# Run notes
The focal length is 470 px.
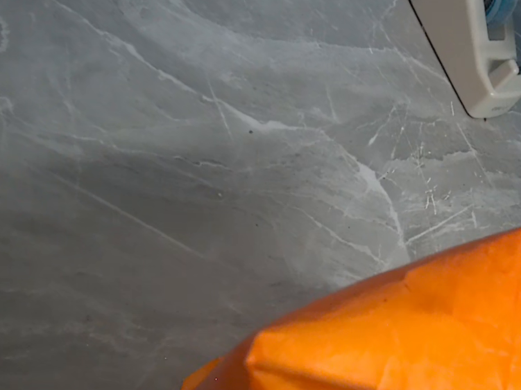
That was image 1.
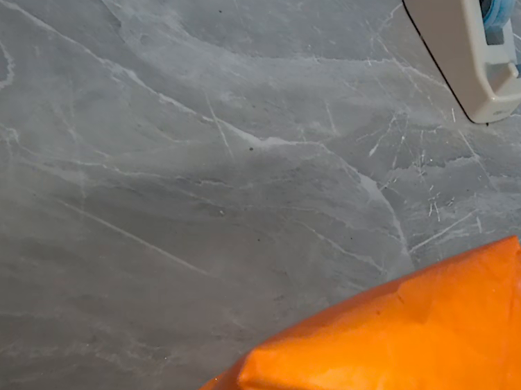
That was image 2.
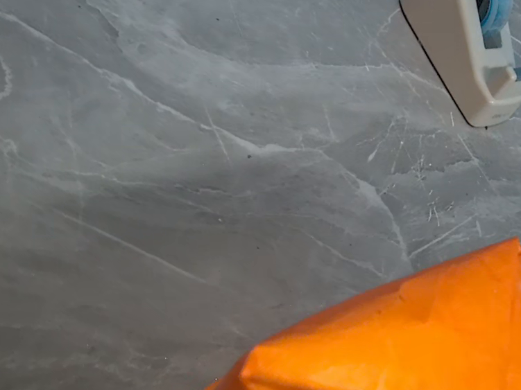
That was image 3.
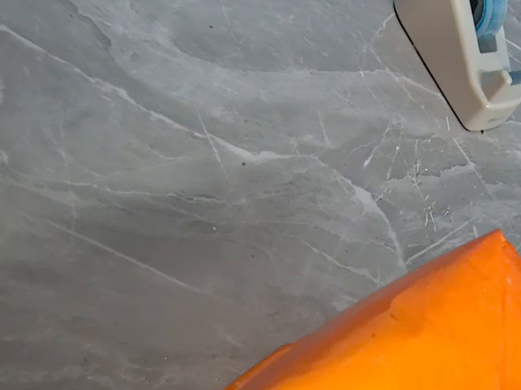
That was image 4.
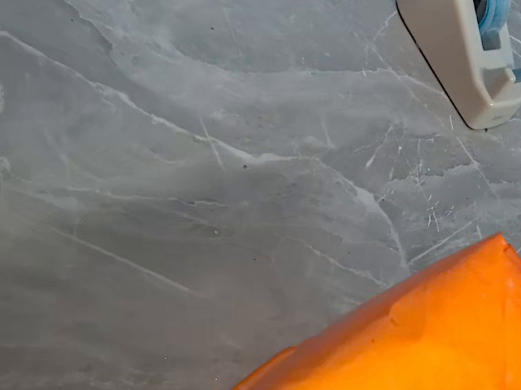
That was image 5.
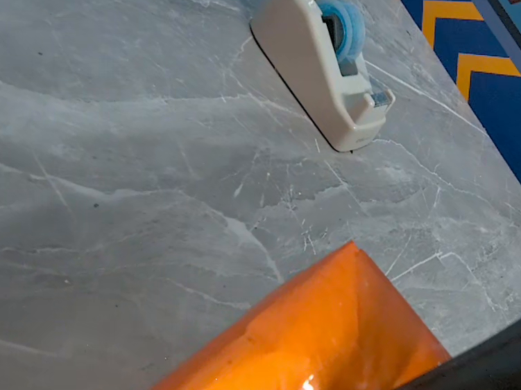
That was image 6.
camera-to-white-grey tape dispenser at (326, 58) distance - 0.353 m
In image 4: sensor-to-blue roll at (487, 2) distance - 0.316 m
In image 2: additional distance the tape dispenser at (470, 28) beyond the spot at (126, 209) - 0.089 m
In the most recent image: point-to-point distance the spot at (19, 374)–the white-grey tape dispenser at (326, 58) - 0.257 m
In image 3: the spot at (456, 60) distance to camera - 0.331 m
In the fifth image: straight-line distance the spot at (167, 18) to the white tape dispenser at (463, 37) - 0.189 m
